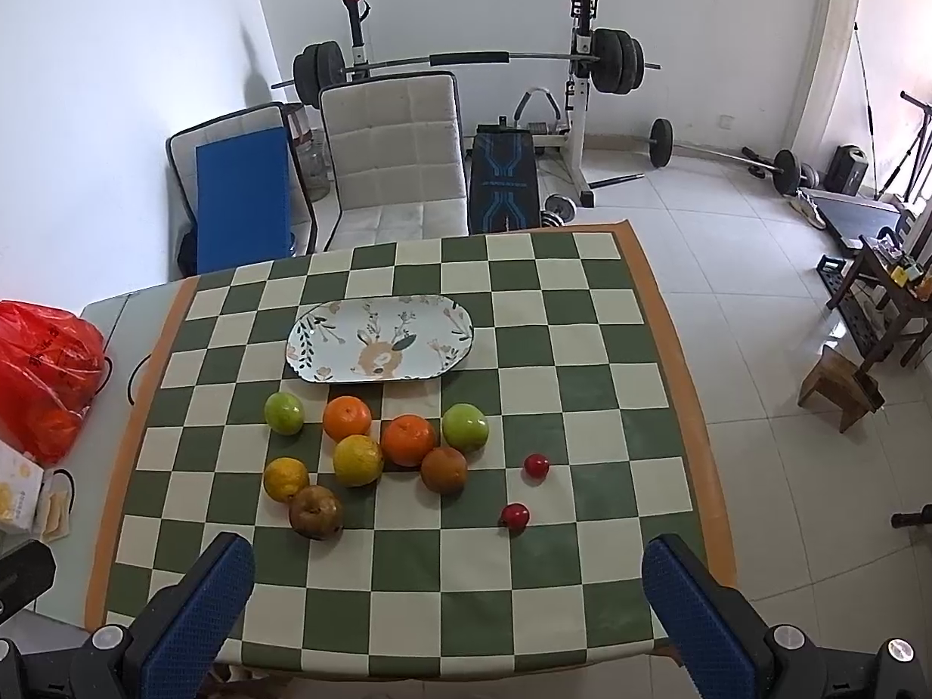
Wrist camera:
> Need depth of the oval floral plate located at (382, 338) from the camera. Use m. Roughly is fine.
0.67
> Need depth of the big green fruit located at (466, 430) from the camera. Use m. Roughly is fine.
0.56
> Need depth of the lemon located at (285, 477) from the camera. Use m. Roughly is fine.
0.54
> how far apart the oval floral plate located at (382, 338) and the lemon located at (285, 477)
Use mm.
252
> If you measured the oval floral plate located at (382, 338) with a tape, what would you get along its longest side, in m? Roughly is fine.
0.27
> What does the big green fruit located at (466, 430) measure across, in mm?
56
